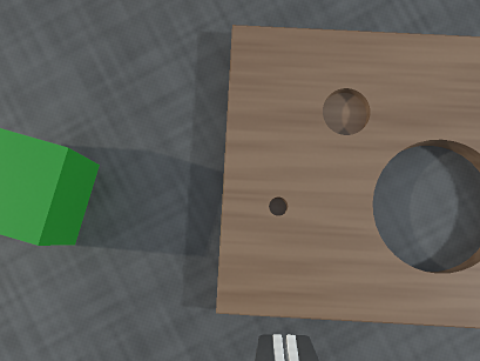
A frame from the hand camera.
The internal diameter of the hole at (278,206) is 0.007m.
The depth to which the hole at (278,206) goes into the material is 0.005m.
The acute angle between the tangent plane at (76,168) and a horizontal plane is 90°.
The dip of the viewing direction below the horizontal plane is 82°.
